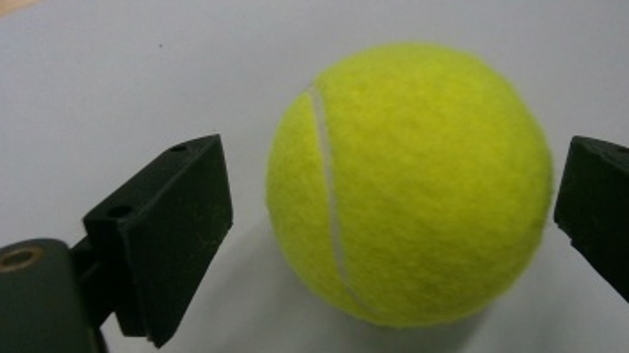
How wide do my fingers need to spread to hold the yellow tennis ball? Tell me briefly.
roughly 58 millimeters
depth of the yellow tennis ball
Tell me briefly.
Depth: 67 millimeters.
